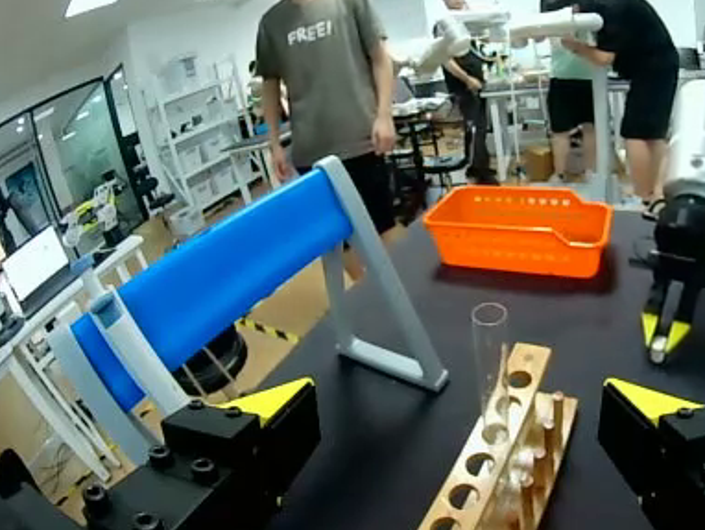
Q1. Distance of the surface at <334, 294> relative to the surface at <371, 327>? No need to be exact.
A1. About 126 mm.

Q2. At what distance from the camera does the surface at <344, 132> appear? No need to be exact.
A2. About 1157 mm.

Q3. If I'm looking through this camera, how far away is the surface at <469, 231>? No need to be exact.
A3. About 584 mm.

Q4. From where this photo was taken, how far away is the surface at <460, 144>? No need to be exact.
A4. About 4146 mm.

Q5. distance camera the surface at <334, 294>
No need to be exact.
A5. About 475 mm.

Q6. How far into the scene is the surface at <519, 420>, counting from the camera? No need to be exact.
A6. About 275 mm.

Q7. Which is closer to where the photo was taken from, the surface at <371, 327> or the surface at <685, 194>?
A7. The surface at <685, 194>.

